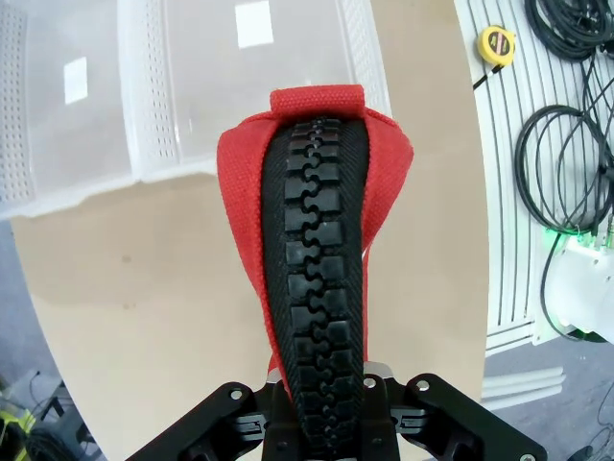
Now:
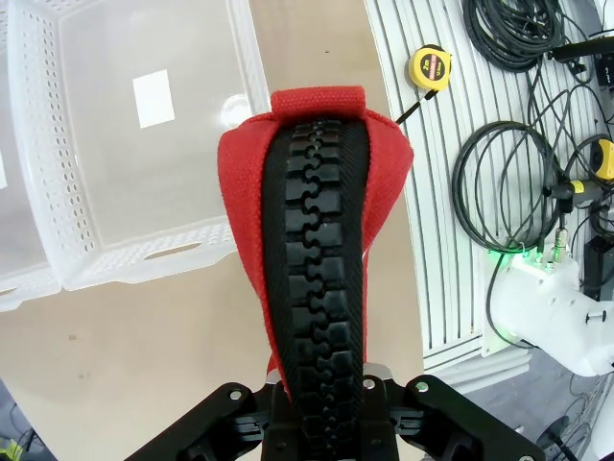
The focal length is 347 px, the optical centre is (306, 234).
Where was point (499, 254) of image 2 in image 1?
[556, 234]
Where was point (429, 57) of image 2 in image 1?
[496, 34]
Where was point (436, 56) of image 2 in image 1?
[501, 34]
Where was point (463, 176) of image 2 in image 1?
[525, 152]
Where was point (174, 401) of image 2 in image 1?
[224, 340]
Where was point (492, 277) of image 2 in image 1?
[548, 258]
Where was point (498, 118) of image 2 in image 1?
[556, 102]
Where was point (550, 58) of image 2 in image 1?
[602, 50]
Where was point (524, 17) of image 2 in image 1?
[578, 13]
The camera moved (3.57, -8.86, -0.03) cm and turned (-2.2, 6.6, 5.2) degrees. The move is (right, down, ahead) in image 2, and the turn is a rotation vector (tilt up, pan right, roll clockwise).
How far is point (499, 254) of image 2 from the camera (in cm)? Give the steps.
In image 1: (556, 234)
Lens distortion: too large to triangulate
Estimated depth ≈ 53.5 cm
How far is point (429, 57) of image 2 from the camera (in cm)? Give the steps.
In image 1: (496, 34)
Lens distortion: too large to triangulate
Estimated depth ≈ 41.2 cm
